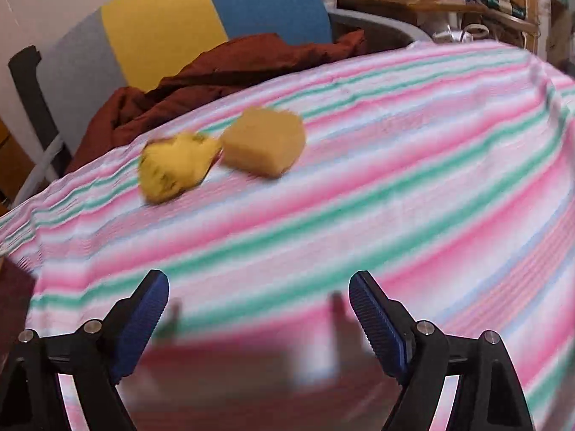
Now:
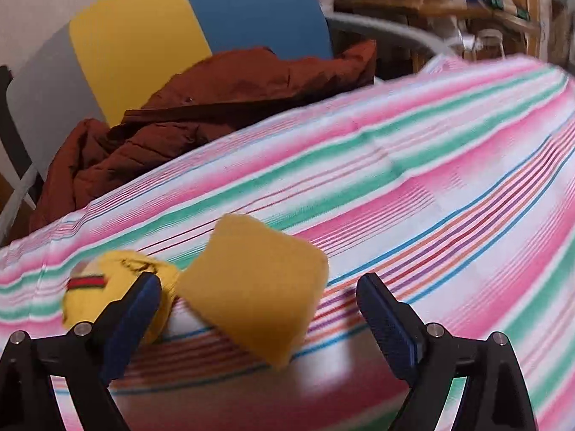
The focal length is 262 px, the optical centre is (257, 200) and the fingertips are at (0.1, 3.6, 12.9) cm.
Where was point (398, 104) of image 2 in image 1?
[365, 67]
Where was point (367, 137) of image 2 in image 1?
[339, 84]
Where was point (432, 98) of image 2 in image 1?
[392, 63]
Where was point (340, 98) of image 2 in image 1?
[325, 65]
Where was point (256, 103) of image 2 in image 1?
[268, 72]
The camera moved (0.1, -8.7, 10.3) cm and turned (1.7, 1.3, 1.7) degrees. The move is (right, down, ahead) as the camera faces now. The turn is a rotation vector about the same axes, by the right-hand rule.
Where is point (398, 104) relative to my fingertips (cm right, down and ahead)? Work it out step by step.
Match in image 1: (365, 67)
Lens distortion: large, but it has little effect on this depth
With the camera's turn undone = (365, 67) rotated by (-1.7, -1.3, -1.7) degrees = (353, 75)
Parallax in x = 353 - 398 = -45 px
Pixels from centre = 353 - 257 = 96 px
Depth = (focal length * move right - pixels from centre * move ahead) / parallax = (262 * 0.1 - 96 * 10.3) / (-45) = (26.2 - 988.8) / (-45) = -962.6 / (-45) = 21.4 cm
Right of the camera: about 13.6 cm
Down from the camera: about -9.2 cm
From the fingertips = (right, down, depth) - fingertips = (13.6, -9.2, 21.4) - (0.1, 3.6, 12.9) = (13.5, -12.8, 8.5) cm
Would closing now pinch that exact spot? no
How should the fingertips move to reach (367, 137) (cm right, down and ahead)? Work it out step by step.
Match in image 1: (339, 84)
Lens distortion: too large to triangulate
Depth by eye: about 19.5 cm
Right of the camera: about 8.9 cm
Down from the camera: about -5.1 cm
From the fingertips = (right, down, depth) - fingertips = (8.9, -5.1, 19.5) - (0.1, 3.6, 12.9) = (8.8, -8.7, 6.6) cm
Would closing now pinch that exact spot? no
